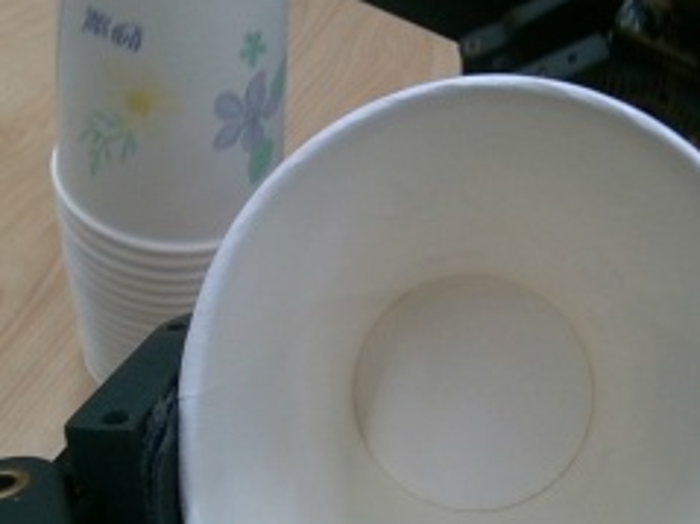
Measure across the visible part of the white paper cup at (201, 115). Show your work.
Actual size ≈ 6.0 cm
Edges: (57, 115), (282, 115)
Size in the image = 282 − 57 = 225 px
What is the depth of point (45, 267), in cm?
28.4
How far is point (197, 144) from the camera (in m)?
0.165
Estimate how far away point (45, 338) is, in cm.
26.3
